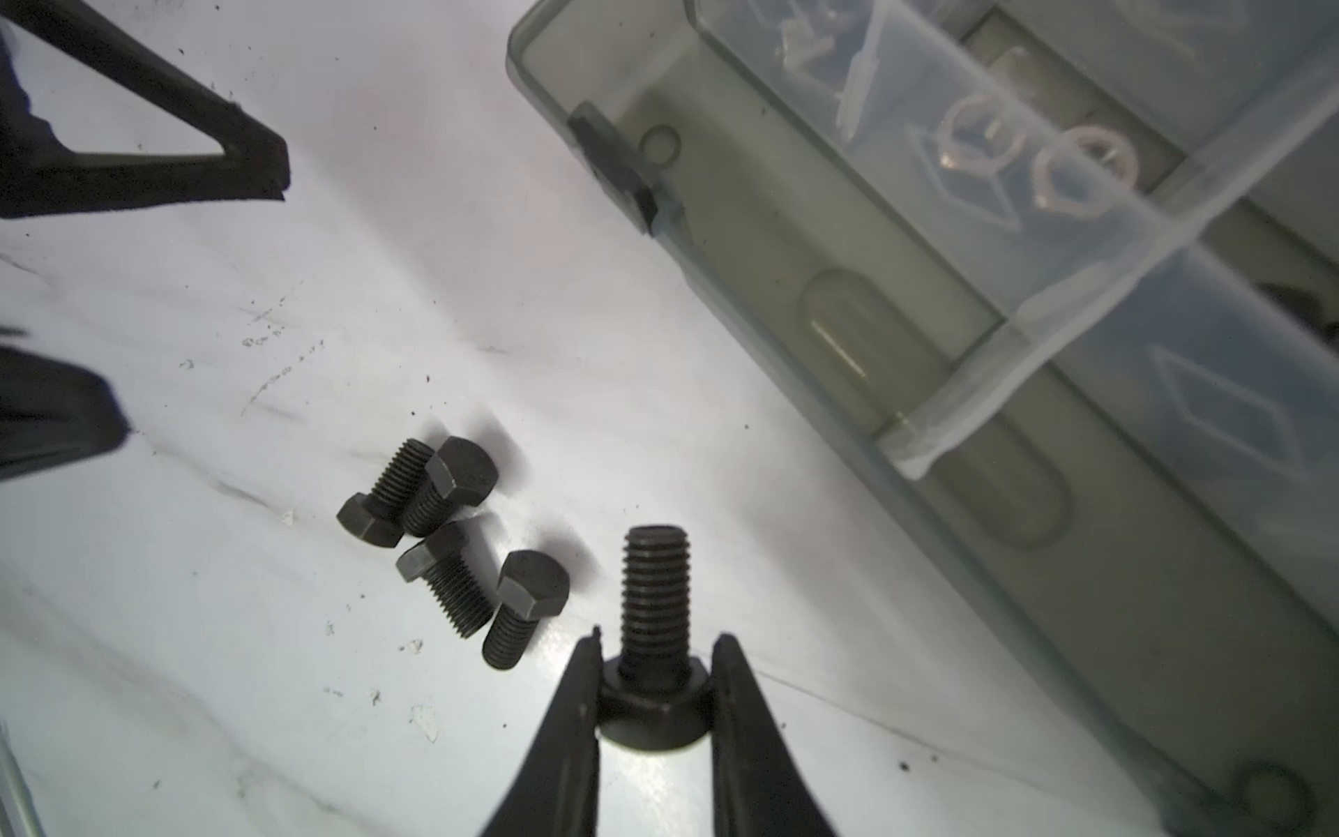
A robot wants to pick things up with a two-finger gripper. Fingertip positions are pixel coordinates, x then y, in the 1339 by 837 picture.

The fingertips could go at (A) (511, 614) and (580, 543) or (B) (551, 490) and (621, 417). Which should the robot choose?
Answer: A

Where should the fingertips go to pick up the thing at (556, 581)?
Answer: [[518, 624], [568, 532]]

